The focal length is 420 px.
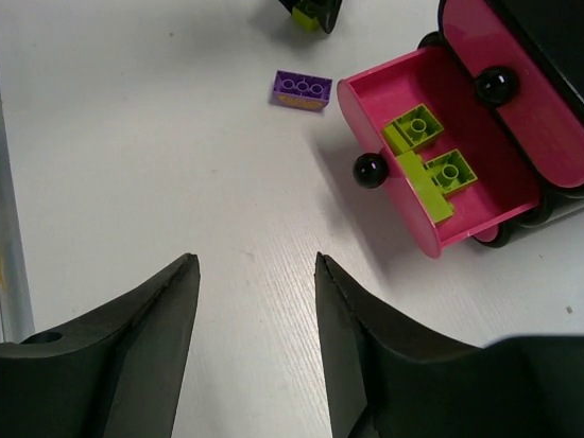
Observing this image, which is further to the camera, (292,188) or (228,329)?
(292,188)

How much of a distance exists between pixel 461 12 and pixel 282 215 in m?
0.23

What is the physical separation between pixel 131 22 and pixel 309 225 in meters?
0.34

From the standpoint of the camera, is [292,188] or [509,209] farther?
[292,188]

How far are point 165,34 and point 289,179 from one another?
0.25 meters

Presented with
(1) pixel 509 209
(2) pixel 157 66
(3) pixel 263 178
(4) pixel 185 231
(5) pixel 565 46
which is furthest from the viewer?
(2) pixel 157 66

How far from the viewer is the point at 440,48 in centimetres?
37.7

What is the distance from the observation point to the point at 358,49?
513mm

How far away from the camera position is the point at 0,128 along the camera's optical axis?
442mm

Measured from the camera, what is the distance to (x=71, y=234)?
401 millimetres

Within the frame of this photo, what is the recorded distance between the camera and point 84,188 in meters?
0.42

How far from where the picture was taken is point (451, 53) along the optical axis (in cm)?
36.3

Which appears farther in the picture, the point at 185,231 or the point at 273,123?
the point at 273,123

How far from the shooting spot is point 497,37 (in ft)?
1.01

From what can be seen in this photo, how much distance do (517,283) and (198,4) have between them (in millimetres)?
494

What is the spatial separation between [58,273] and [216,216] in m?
0.16

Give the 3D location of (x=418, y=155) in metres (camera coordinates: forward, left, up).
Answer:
(0.349, -0.105, 0.053)

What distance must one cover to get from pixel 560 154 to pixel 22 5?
0.61 metres

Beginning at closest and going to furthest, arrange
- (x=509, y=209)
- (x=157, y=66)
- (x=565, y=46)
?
1. (x=565, y=46)
2. (x=509, y=209)
3. (x=157, y=66)

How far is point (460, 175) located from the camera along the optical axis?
0.36 m

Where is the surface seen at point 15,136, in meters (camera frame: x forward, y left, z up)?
(0.436, 0.302, 0.090)

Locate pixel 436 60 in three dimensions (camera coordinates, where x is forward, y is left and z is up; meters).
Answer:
(0.386, -0.133, 0.146)

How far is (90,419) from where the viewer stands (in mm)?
61
